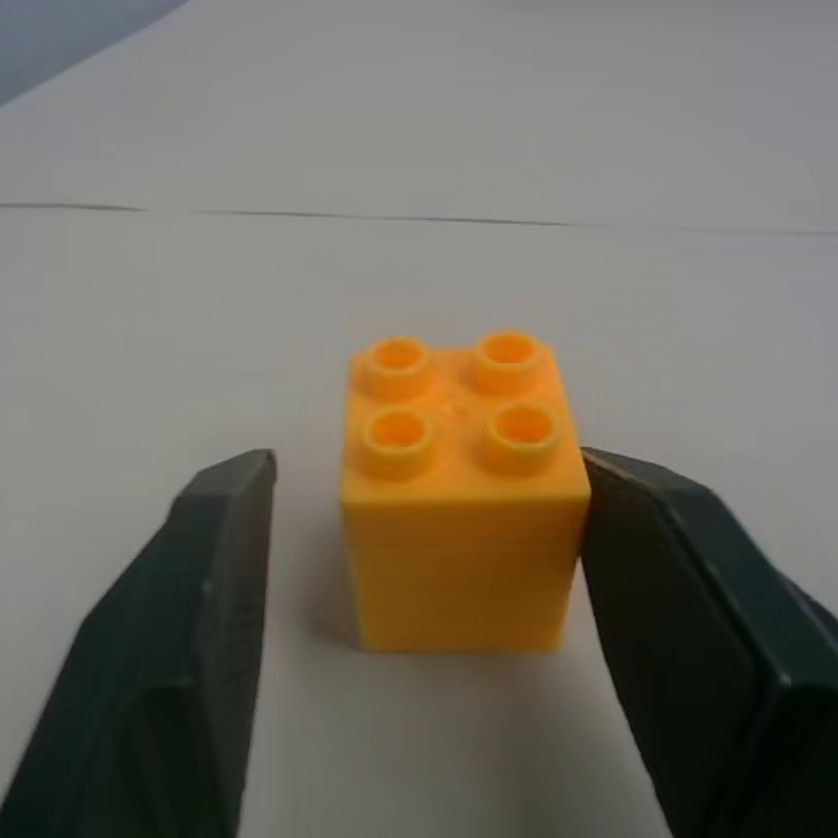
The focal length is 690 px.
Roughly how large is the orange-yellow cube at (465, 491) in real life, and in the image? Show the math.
True size ≈ 4.5 cm
Opposite edges: (465, 348), (465, 652)
Size in pixels = 652 - 348 = 304 px
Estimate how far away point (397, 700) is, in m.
0.10
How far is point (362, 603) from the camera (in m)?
0.10
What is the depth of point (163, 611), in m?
0.06
